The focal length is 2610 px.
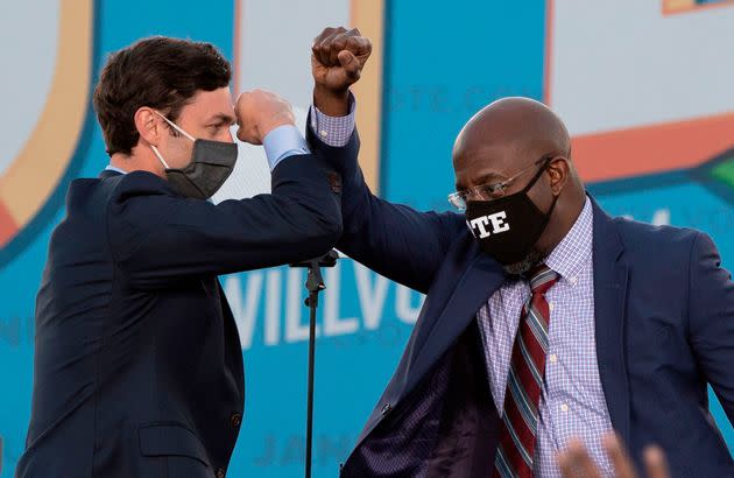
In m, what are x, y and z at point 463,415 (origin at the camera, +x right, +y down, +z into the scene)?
(0.23, 0.43, 6.32)

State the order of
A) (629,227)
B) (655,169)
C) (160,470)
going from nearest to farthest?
(160,470) < (629,227) < (655,169)

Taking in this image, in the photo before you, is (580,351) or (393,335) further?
(393,335)

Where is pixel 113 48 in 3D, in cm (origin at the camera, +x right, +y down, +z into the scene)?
(-104, -78, 1073)

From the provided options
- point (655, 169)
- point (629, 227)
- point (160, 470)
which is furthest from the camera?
point (655, 169)

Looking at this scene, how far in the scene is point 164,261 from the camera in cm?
543

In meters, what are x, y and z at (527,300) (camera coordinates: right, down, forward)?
(0.39, 0.15, 6.31)

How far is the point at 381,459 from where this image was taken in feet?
20.5

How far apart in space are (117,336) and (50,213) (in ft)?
17.5

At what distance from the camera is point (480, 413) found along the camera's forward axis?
20.6 feet

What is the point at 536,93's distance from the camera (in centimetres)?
957

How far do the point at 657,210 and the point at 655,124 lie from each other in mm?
325

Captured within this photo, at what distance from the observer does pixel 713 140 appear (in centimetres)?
909

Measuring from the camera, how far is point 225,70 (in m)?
6.00

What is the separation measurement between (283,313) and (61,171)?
135 cm

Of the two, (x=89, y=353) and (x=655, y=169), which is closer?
(x=89, y=353)

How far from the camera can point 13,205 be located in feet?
35.8

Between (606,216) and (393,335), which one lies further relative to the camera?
(393,335)

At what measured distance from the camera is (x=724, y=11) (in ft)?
30.1

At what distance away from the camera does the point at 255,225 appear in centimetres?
547

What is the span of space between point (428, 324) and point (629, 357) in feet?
1.94

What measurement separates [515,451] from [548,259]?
483 millimetres

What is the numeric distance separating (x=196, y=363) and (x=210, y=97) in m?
0.65
